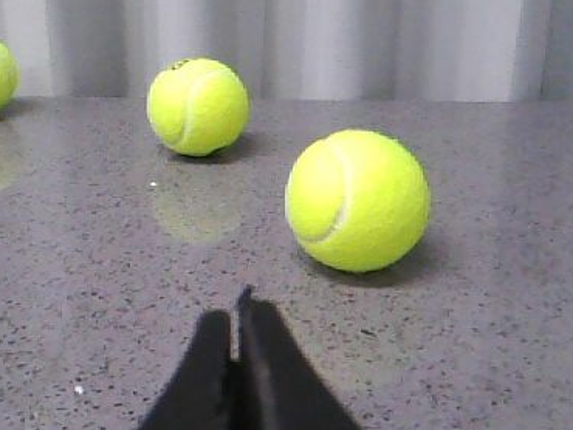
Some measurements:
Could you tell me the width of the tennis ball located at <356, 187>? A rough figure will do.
Around 7 cm
